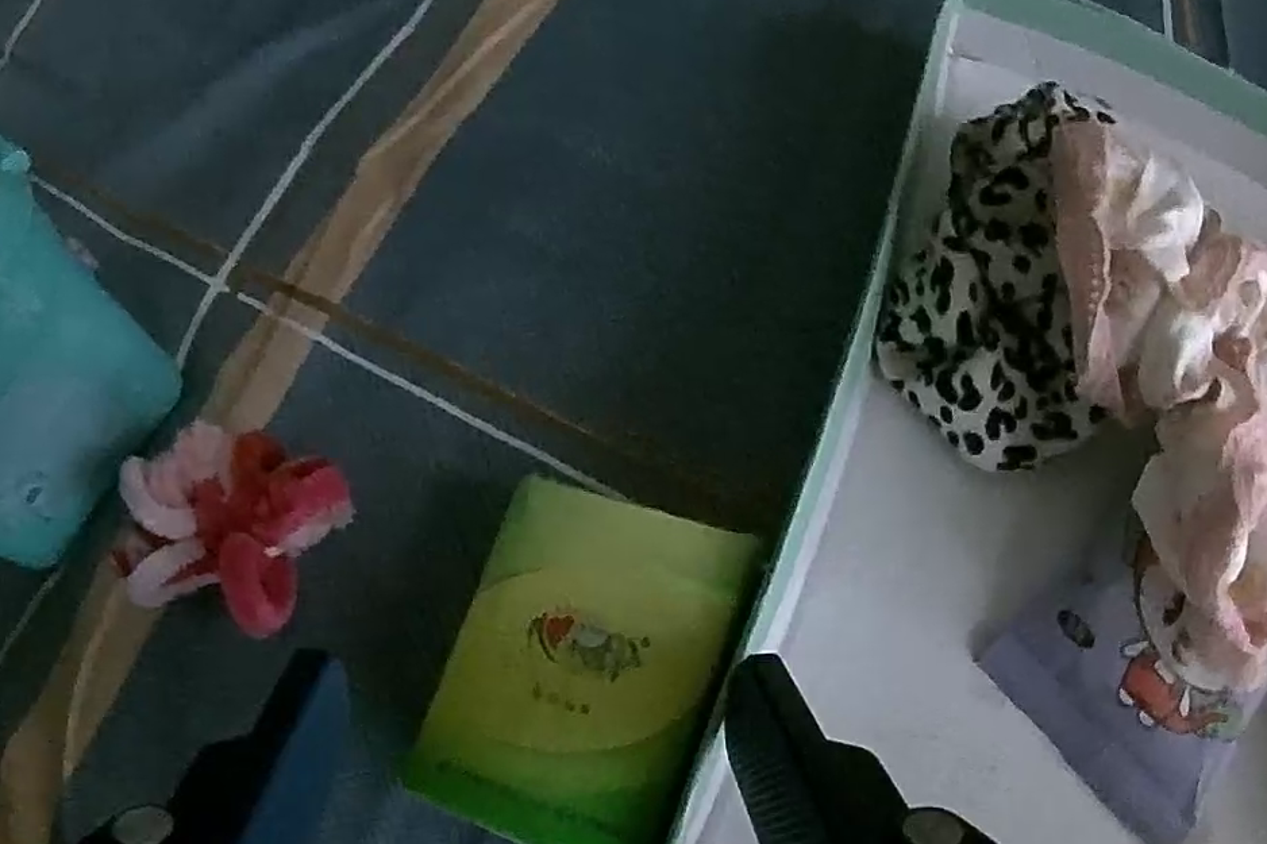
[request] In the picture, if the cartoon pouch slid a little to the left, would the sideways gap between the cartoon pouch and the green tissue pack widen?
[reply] no
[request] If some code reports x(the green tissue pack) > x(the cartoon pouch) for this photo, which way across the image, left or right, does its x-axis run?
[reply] left
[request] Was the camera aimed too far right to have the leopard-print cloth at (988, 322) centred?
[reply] no
